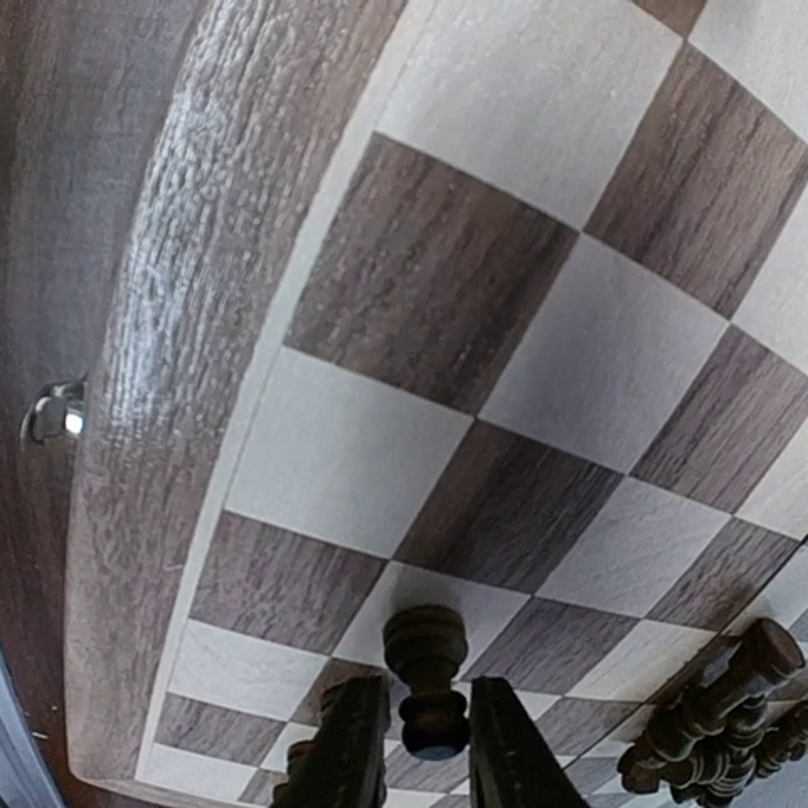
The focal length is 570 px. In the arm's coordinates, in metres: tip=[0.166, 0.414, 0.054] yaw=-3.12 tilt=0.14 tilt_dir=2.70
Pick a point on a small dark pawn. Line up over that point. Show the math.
Small dark pawn: pixel (426, 643)
Where the gripper would land: (426, 705)
Gap right in the picture ≈ 0.001 m
Gap up in the picture ≈ 0.008 m
Picture right, in the arm's axes = (cos(yaw), sin(yaw)) = (cos(-3.12), sin(-3.12)) = (-1.000, -0.022)
Picture up, in the arm's axes = (-sin(yaw), cos(yaw)) = (0.022, -1.000)
Move = gap right · picture right + gap up · picture up = 0.001 · (-1.000, -0.022) + 0.008 · (0.022, -1.000) = (-0.001, -0.008) m
New position = tip + move = (0.166, 0.414) + (-0.001, -0.008) = (0.165, 0.406) m
Distance to move = √((-0.001)² + (-0.008)²) = 0.008 m
Lined up already (within 0.02 m)? 0.008 < 0.02, so yes
